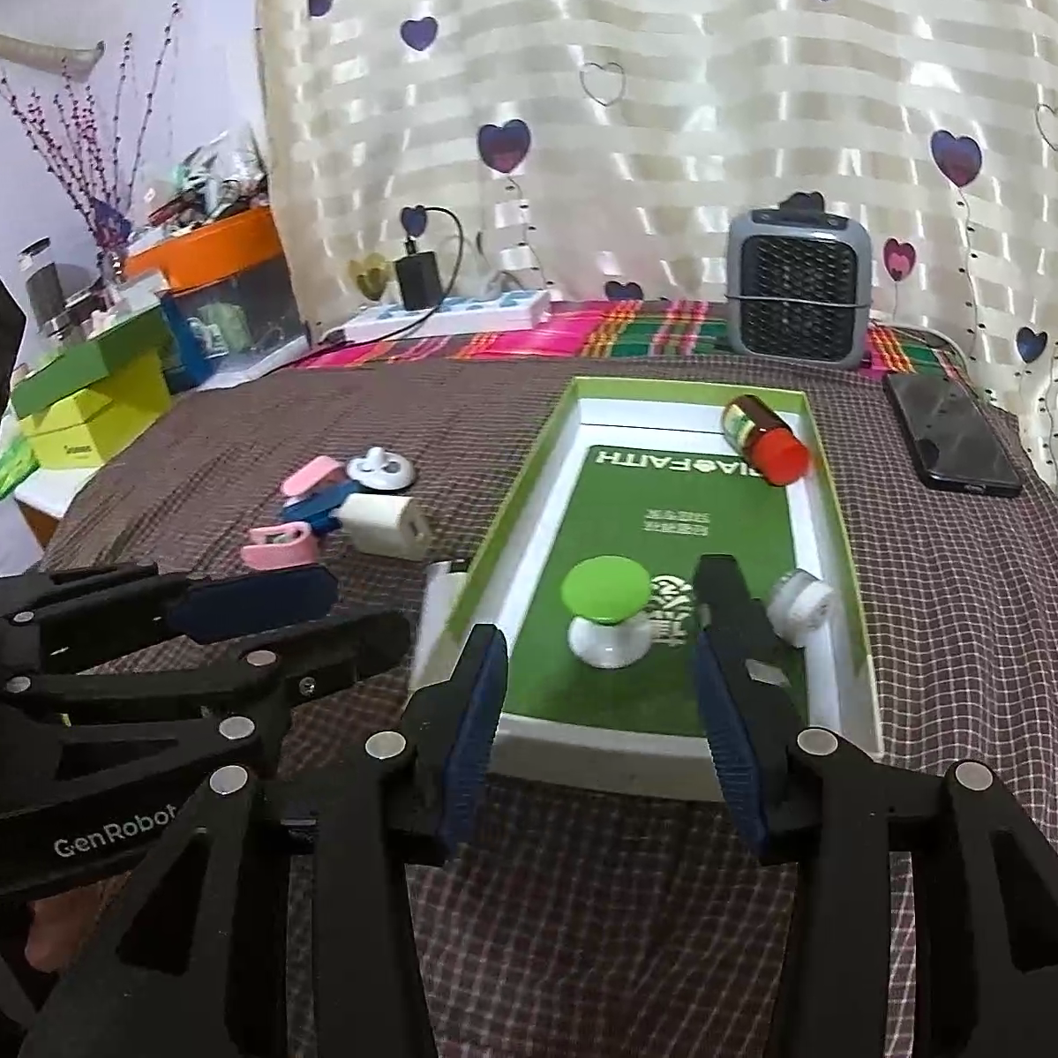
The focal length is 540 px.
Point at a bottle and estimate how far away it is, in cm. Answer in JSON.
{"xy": [753, 426], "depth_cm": 28.7}
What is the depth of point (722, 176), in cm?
47.8
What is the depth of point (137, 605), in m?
0.112
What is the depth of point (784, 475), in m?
0.279
